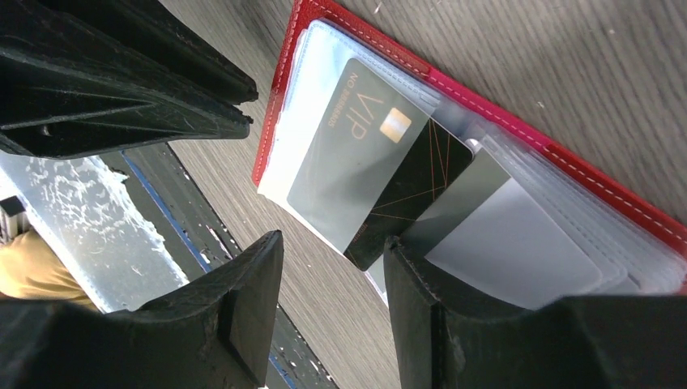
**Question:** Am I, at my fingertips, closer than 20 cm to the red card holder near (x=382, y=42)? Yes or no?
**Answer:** yes

